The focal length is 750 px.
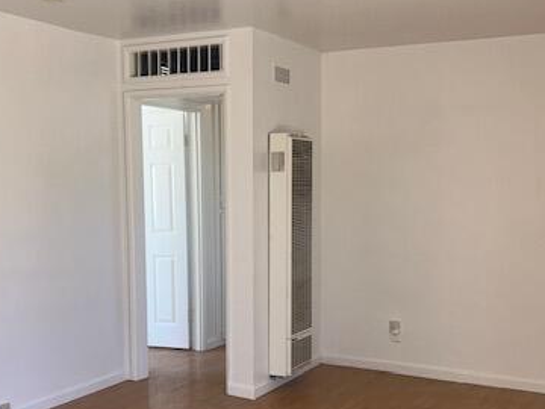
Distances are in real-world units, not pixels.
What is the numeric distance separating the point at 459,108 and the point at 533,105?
49 centimetres

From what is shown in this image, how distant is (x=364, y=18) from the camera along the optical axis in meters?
4.34

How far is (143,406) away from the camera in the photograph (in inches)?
182

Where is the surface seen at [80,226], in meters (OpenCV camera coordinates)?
(-1.23, 0.14, 4.81)

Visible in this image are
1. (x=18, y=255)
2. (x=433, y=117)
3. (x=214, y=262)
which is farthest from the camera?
(x=214, y=262)

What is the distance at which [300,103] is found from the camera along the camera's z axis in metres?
5.24

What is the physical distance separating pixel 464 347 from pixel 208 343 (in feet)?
7.03

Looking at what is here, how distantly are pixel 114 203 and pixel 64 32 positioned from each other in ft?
3.77

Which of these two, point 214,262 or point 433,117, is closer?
point 433,117

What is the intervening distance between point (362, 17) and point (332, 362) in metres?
2.62

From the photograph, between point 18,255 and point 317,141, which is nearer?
point 18,255

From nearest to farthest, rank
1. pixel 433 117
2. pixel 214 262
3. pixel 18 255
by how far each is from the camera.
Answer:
1. pixel 18 255
2. pixel 433 117
3. pixel 214 262

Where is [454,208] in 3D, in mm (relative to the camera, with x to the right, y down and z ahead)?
(1251, 27, 5086)

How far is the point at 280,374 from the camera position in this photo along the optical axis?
485 centimetres

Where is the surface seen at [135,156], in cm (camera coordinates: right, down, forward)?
(-93, -32, 511)

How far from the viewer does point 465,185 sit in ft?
16.6

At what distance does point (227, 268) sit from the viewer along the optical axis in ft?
15.9

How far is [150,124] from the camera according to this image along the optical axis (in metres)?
6.10

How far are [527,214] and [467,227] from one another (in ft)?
1.36

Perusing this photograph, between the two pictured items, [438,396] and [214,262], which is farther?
[214,262]

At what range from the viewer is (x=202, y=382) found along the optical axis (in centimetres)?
514

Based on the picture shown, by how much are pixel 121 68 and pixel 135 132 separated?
0.43 metres

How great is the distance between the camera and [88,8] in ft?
13.4
